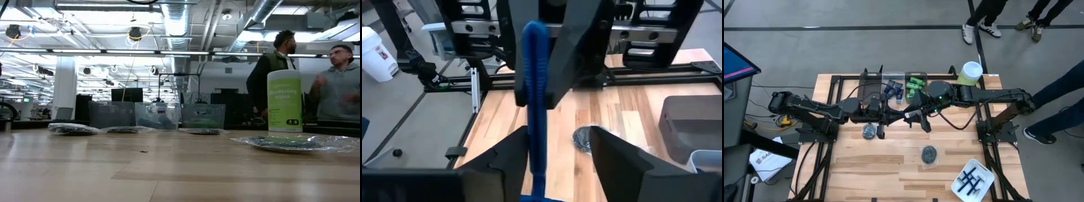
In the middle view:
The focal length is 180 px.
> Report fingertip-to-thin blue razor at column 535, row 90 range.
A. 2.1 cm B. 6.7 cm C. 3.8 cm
C
